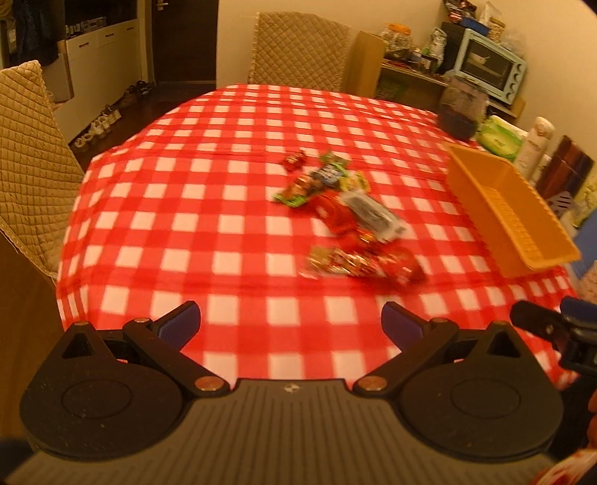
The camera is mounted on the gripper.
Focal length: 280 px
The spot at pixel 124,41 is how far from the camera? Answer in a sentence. I'd say 1.810 meters.
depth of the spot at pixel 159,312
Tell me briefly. 0.228 meters.
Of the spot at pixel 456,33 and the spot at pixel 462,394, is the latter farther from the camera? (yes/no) No.
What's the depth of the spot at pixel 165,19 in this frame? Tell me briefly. About 2.062 meters.
